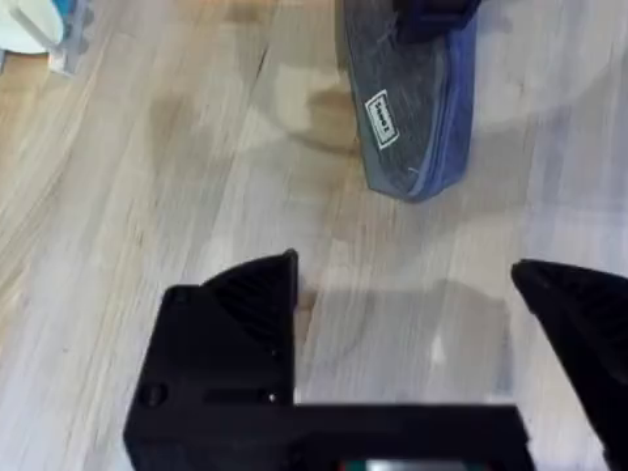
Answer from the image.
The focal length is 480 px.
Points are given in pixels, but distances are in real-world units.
Input: What distance is there between pixel (182, 153) and pixel (16, 397)?
Output: roughly 22.5 centimetres
Input: Depth reading at pixel (376, 313)?
Output: roughly 35.3 centimetres
Input: What's the spatial distance between pixel (376, 313) and pixel (491, 326)?
Output: roughly 8.3 centimetres
Input: I need the actual distance from pixel (117, 344) to pixel (255, 254), not the on-screen one.
Output: roughly 12.5 centimetres
